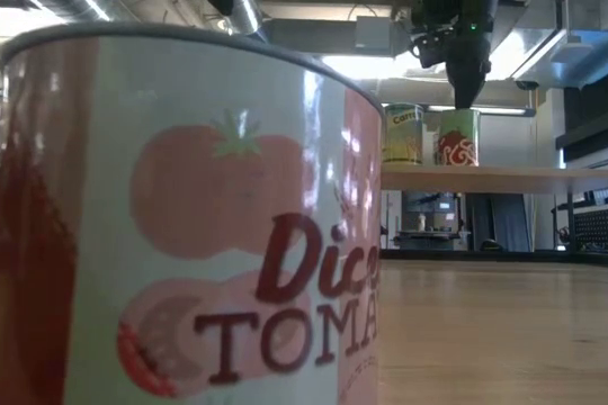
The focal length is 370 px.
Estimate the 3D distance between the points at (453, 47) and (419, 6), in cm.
14.8
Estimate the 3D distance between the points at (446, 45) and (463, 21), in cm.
9.1
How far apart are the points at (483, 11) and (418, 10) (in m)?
0.107
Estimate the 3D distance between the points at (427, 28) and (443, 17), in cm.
5.8
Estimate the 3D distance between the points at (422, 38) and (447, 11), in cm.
8.0
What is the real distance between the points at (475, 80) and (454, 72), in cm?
3.4
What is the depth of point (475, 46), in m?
0.490
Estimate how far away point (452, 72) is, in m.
0.560
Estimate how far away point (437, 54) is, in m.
0.584
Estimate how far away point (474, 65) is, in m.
0.542
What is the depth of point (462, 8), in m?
0.561
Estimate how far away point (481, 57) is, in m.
0.538
